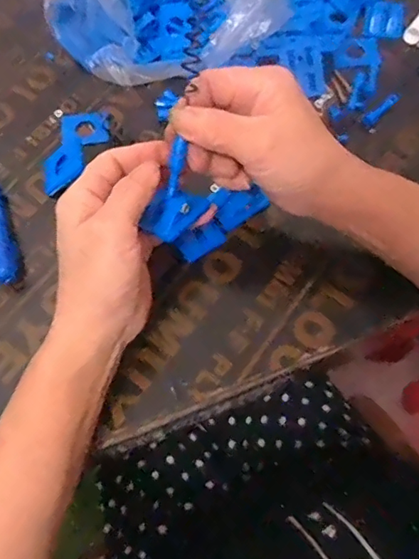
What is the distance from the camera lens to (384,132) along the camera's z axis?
45.1 centimetres

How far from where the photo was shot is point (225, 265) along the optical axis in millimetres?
400

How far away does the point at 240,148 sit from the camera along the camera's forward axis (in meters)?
0.306

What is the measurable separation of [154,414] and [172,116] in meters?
0.199

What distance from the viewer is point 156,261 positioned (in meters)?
0.395

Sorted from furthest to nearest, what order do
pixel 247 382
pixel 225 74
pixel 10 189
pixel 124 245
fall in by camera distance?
1. pixel 10 189
2. pixel 247 382
3. pixel 225 74
4. pixel 124 245

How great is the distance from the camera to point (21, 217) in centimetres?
42.6

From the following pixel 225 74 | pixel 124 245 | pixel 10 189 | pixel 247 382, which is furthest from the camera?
pixel 10 189

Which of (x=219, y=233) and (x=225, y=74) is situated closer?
(x=225, y=74)

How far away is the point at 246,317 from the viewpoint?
1.282 ft

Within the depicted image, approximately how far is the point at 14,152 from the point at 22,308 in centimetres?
14.6

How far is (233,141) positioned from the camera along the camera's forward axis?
1.000 ft

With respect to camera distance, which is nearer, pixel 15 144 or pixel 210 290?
pixel 210 290

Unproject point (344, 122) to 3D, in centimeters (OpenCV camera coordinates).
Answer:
(11.5, -13.4, 45.3)

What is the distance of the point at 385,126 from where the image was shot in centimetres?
45.1

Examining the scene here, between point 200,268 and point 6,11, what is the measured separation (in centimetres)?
34.3

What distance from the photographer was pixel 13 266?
0.398m

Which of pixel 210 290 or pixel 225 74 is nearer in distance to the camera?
pixel 225 74

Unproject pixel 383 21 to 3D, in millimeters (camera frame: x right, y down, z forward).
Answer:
(161, -240, 491)

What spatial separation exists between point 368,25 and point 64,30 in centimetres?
28.2

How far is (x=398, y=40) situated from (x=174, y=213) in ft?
0.986

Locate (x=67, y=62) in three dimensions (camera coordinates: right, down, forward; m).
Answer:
(-0.134, -0.206, 0.486)

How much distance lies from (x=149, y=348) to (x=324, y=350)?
12.5 centimetres
